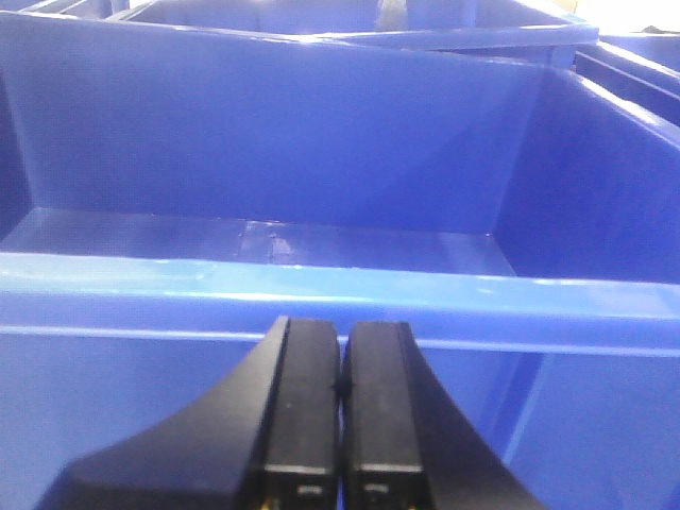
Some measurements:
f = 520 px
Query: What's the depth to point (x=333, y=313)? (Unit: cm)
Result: 13.1 cm
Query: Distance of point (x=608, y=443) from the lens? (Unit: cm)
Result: 19.0 cm
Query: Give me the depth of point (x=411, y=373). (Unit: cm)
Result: 9.6 cm
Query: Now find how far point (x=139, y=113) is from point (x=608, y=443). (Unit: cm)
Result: 38.5 cm
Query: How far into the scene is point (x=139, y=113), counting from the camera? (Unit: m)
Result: 0.425 m
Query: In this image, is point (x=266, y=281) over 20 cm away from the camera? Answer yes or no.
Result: no
